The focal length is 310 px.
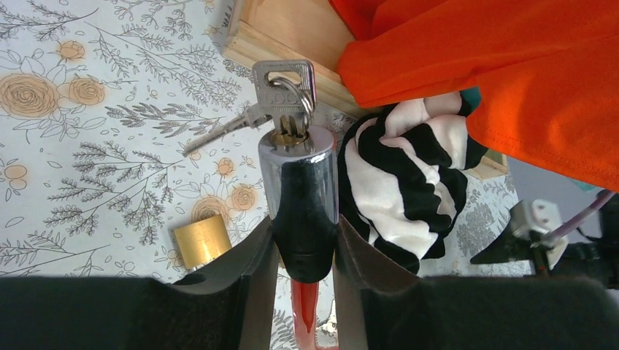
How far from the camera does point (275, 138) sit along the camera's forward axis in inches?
4.01

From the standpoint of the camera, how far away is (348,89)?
386 mm

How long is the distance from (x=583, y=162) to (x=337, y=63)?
13.06 inches

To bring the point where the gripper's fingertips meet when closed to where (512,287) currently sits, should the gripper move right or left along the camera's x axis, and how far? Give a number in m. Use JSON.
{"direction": "right", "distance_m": 0.024}

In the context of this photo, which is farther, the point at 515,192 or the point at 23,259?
the point at 515,192

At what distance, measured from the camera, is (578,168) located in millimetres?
240

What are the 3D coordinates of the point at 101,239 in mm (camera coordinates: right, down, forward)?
(-180, 52, 266)

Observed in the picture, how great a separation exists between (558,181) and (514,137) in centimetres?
62.8

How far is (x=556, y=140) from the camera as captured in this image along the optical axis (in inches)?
9.56

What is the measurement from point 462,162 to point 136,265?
0.417 meters

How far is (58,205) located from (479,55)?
38.2 cm

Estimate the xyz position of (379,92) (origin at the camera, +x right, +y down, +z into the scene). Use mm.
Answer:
(77, -97, 356)

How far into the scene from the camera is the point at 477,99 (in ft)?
1.392

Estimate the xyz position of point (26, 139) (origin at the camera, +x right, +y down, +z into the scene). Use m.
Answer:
(-0.231, -0.031, 0.252)

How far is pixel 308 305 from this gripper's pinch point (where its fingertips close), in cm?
4.0

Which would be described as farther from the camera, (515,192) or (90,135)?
(515,192)

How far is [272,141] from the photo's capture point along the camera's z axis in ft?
0.336

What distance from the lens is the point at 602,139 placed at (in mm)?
226

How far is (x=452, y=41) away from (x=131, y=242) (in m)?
0.359

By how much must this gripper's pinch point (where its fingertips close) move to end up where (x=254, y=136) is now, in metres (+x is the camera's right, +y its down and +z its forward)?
(-0.065, -0.068, 0.223)

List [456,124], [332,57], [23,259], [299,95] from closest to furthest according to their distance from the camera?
[299,95] < [23,259] < [456,124] < [332,57]

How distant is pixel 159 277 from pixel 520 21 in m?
0.407

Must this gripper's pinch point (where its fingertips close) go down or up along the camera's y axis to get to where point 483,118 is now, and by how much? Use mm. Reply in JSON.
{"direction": "up", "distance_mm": 70}

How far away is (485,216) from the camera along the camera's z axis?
63.9 cm

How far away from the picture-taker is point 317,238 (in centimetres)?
11.5

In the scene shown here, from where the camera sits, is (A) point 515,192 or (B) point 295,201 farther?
(A) point 515,192

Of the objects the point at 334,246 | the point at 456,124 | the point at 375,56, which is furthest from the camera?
the point at 456,124
